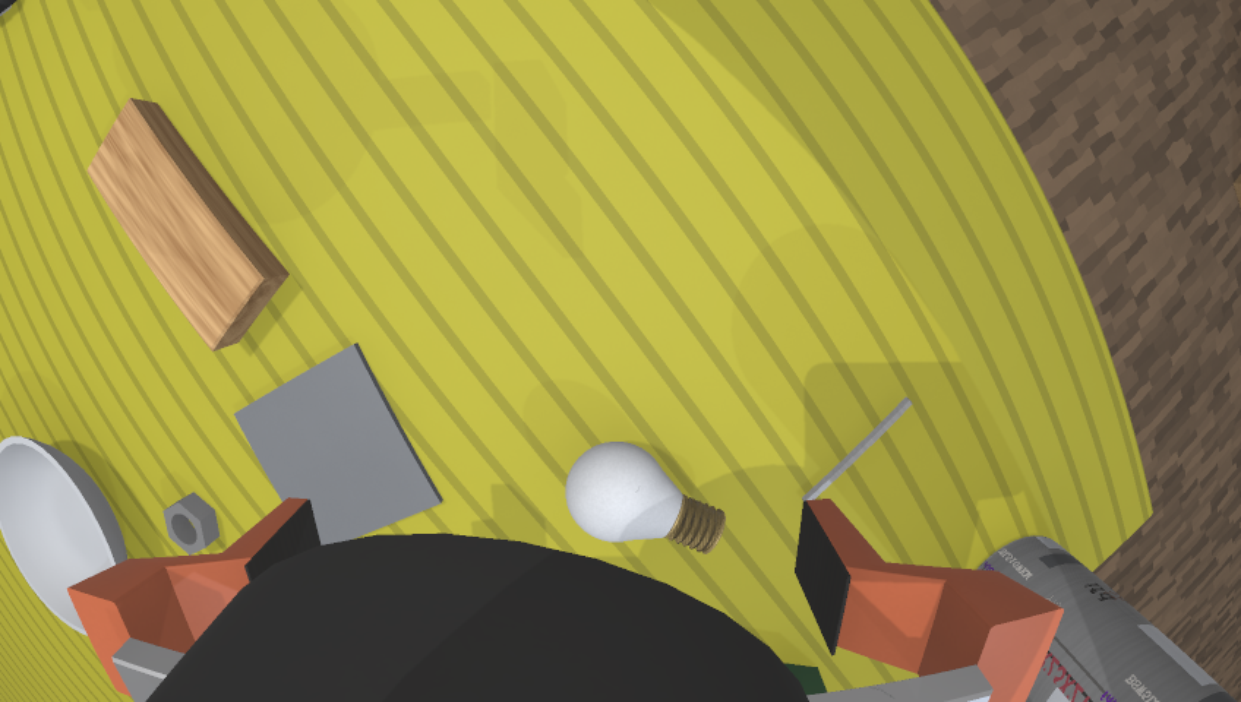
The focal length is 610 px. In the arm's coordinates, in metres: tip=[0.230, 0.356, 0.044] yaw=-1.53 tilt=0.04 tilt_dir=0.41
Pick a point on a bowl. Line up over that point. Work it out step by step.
Bowl: pixel (54, 522)
Spot straight below the gripper: (578, 424)
Error right in the image ≈ -0.249 m
Error up in the image ≈ -0.053 m
Image right, in the arm's axes = (cos(yaw), sin(yaw)) = (cos(-1.53), sin(-1.53)) = (0.041, -0.999)
Image up, in the arm's axes = (-sin(yaw), cos(yaw)) = (0.999, 0.041)
Move = error right · image right + error up · image up = -0.249 · (0.041, -0.999) + (-0.053) · (0.999, 0.041) = (-0.063, 0.247) m
Target = tip + move = (0.230, 0.356) + (-0.063, 0.247) = (0.167, 0.603) m
Distance to move = √((-0.063)² + 0.247²) = 0.255 m
Already lined up (within 0.02 m)? 0.255 ≥ 0.02, so no
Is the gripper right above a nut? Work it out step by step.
Nut: pixel (185, 528)
Spot straight below the gripper: (578, 424)
Error right in the image ≈ -0.153 m
Error up in the image ≈ -0.043 m
Image right, in the arm's axes = (cos(yaw), sin(yaw)) = (cos(-1.53), sin(-1.53)) = (0.041, -0.999)
Image up, in the arm's axes = (-sin(yaw), cos(yaw)) = (0.999, 0.041)
Move = error right · image right + error up · image up = -0.153 · (0.041, -0.999) + (-0.043) · (0.999, 0.041) = (-0.049, 0.151) m
Target = tip + move = (0.230, 0.356) + (-0.049, 0.151) = (0.181, 0.507) m
Distance to move = √((-0.049)² + 0.151²) = 0.159 m
Lined up (within 0.02 m)? 0.159 ≥ 0.02, so no
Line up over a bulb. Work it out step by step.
Bulb: pixel (637, 500)
Spot straight below the gripper: (578, 424)
Error right in the image ≈ 0.018 m
Error up in the image ≈ -0.012 m
Image right, in the arm's axes = (cos(yaw), sin(yaw)) = (cos(-1.53), sin(-1.53)) = (0.041, -0.999)
Image up, in the arm's axes = (-sin(yaw), cos(yaw)) = (0.999, 0.041)
Move = error right · image right + error up · image up = 0.018 · (0.041, -0.999) + (-0.012) · (0.999, 0.041) = (-0.011, -0.018) m
Target = tip + move = (0.230, 0.356) + (-0.011, -0.018) = (0.219, 0.338) m
Distance to move = √((-0.011)² + (-0.018)²) = 0.021 m
Already lined up (within 0.02 m)? 0.021 ≥ 0.02, so no
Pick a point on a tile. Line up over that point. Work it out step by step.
Tile: pixel (338, 448)
Spot straight below the gripper: (578, 424)
Error right in the image ≈ -0.075 m
Error up in the image ≈ -0.007 m
Image right, in the arm's axes = (cos(yaw), sin(yaw)) = (cos(-1.53), sin(-1.53)) = (0.041, -0.999)
Image up, in the arm's axes = (-sin(yaw), cos(yaw)) = (0.999, 0.041)
Move = error right · image right + error up · image up = -0.075 · (0.041, -0.999) + (-0.007) · (0.999, 0.041) = (-0.010, 0.075) m
Target = tip + move = (0.230, 0.356) + (-0.010, 0.075) = (0.220, 0.431) m
Distance to move = √((-0.010)² + 0.075²) = 0.076 m
Already lined up (within 0.02 m)? 0.076 ≥ 0.02, so no
